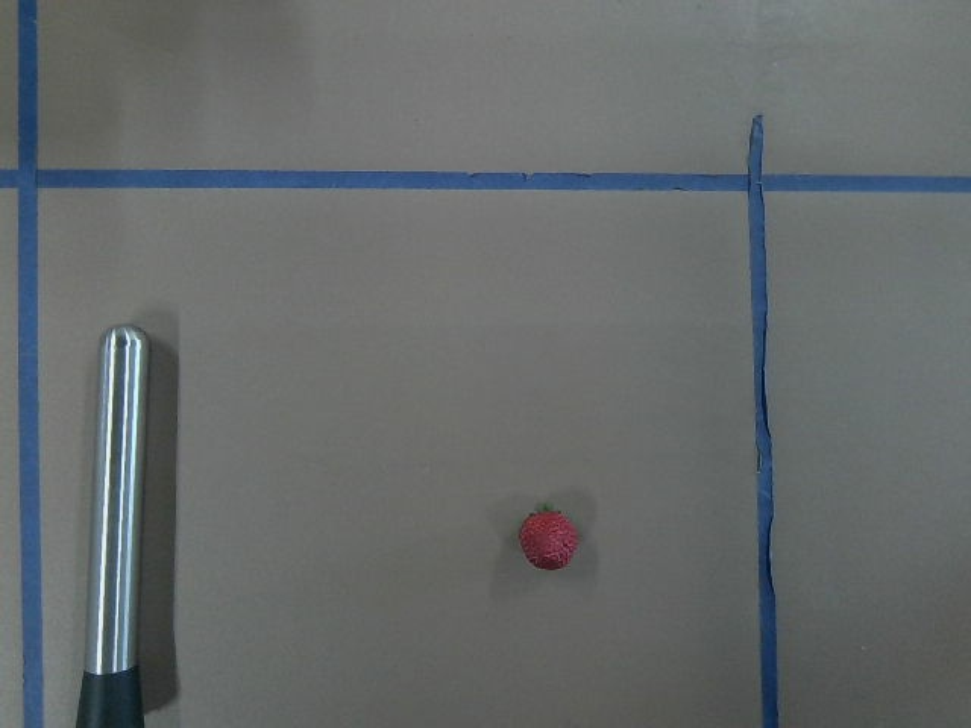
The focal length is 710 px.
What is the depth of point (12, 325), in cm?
36.6
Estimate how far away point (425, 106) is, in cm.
39.0
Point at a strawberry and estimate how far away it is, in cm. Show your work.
Position in the image: (548, 534)
Endpoints: (526, 518), (568, 560)
Size in pixels = √((568 - 526)² + (560 - 518)²) = 59 px
True size ≈ 3.0 cm
Distance from the camera = focal length · true size / size in pixels = 710 · 3.0 / 59 = 36.1 cm
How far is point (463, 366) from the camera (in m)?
0.390
